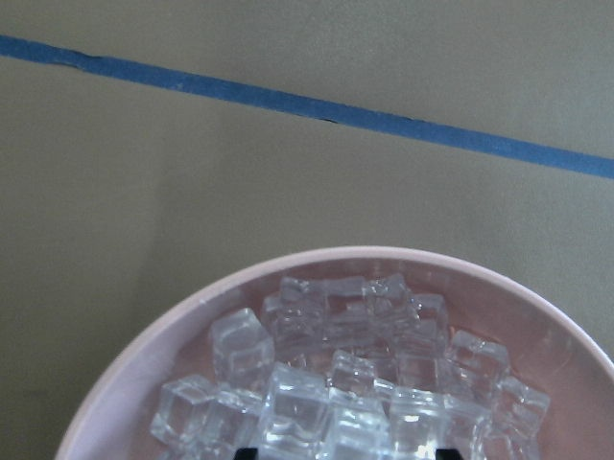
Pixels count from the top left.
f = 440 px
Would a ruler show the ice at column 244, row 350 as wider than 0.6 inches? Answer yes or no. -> Yes
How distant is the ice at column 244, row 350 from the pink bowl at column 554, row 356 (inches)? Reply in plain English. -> The distance of the pink bowl at column 554, row 356 from the ice at column 244, row 350 is about 4.7 inches.
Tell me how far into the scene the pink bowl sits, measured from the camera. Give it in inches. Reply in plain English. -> The depth of the pink bowl is 6.3 inches.
